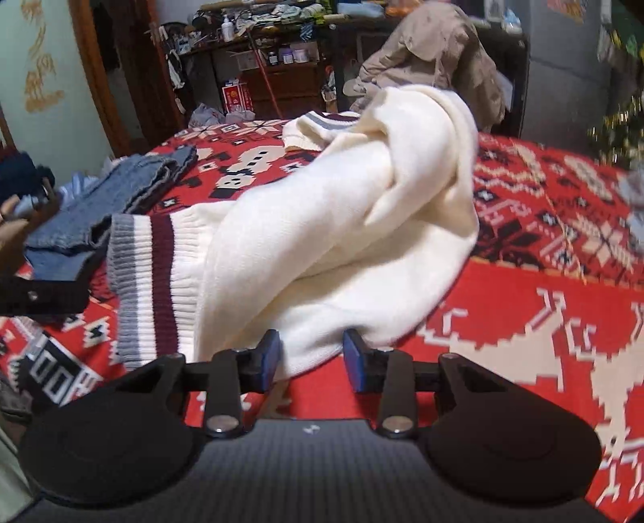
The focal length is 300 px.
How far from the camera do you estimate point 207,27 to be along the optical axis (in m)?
1.498

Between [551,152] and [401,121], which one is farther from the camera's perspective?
[551,152]

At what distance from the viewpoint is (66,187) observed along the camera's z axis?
103.6 cm

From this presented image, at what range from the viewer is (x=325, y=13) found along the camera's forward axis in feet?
3.931

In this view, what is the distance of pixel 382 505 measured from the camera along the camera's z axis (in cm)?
3.4

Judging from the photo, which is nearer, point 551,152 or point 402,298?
point 402,298

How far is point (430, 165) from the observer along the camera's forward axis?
0.174 m

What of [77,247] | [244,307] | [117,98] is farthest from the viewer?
[117,98]

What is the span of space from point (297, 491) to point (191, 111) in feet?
7.680

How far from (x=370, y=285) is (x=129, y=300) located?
0.146 m

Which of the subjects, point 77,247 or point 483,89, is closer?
point 77,247

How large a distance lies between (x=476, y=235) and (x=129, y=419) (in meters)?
0.234

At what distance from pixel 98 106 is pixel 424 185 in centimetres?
189.0

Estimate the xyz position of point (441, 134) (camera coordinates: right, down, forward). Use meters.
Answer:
(0.090, -0.089, 0.179)

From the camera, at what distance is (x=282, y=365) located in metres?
0.154

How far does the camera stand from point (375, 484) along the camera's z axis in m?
0.039

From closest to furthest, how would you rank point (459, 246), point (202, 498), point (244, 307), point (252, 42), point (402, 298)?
point (202, 498) < point (244, 307) < point (402, 298) < point (459, 246) < point (252, 42)

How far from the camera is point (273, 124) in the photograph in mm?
481

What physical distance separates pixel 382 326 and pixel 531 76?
1.511 m

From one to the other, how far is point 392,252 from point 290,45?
1.764 metres

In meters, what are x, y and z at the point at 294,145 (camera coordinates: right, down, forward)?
(-0.021, -0.159, 0.377)

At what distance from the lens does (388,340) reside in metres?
0.158

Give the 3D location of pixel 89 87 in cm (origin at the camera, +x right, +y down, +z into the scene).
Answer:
(-127.0, -101.7, 113.1)
